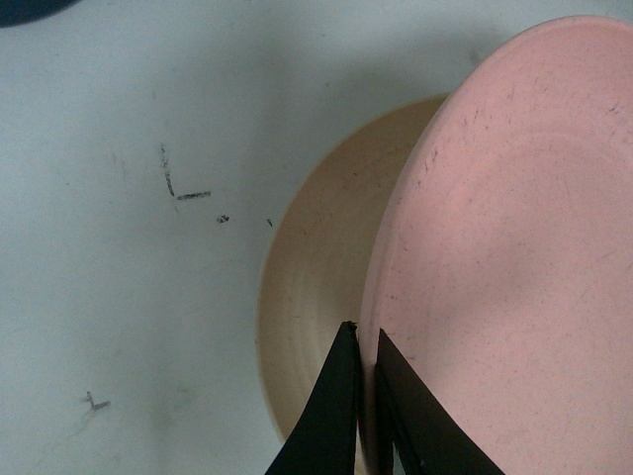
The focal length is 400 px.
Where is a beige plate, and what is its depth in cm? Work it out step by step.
Position in the image: (316, 287)
Edges: (266, 402), (377, 118)
Span in the image = √((377 − 266)² + (402 − 118)²) = 305 px
Real span ≈ 14.9 cm
Depth = focal length × real span / span in the image = 400 × 14.9 / 305 = 19.5 cm
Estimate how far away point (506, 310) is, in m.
0.13
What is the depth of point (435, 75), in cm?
22.1
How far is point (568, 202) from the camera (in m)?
0.15
